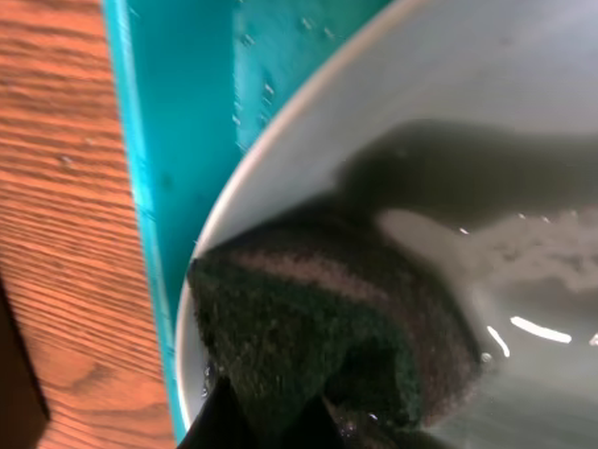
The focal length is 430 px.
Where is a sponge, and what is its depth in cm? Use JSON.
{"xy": [330, 321], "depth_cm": 6.9}
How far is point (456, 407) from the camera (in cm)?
8.5
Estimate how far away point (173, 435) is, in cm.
14.3
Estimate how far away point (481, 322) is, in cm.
7.7
